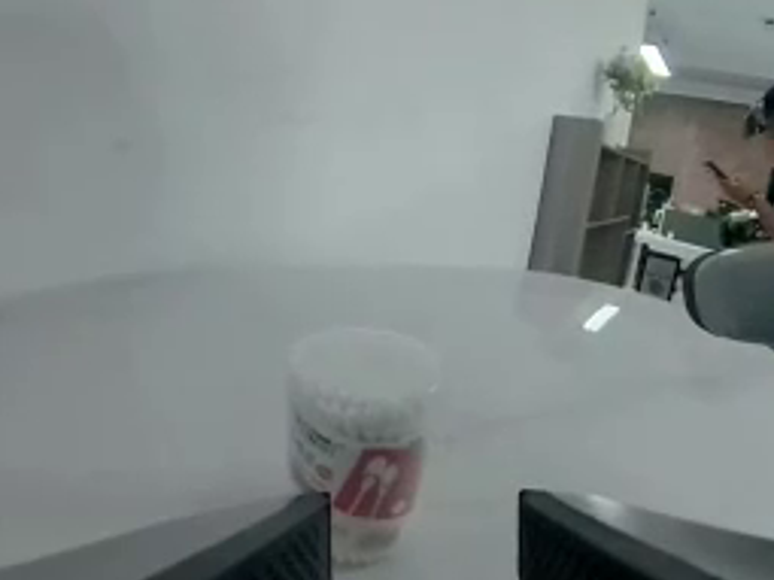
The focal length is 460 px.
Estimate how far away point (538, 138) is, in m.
1.04
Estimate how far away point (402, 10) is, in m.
0.58
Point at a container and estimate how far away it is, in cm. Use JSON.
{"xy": [362, 441], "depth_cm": 13.7}
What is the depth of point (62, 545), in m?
0.13
